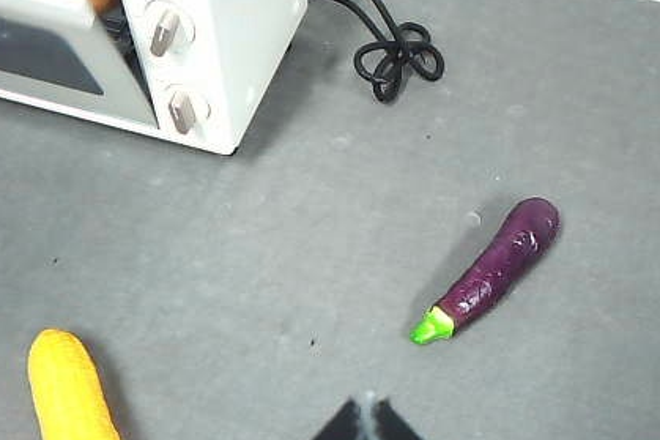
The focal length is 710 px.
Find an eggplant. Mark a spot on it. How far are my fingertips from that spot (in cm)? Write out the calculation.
Where the fingertips would meet: at (371, 415), depth: about 13.4 cm
Eggplant: at (528, 229), depth: about 55.9 cm
Ahead = object depth - fingertip depth = 55.9 - 13.4 = 42.5 cm
Right of the fingertips: about 12.3 cm
Down from the fingertips: about -6.4 cm
Distance = sqrt(ahead^2 + right^2 + down^2) = sqrt(42.5^2 + 12.3^2 + (-6.4)^2) = 44.7 cm
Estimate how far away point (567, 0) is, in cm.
78.3
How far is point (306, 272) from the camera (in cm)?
57.4
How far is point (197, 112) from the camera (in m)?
0.557
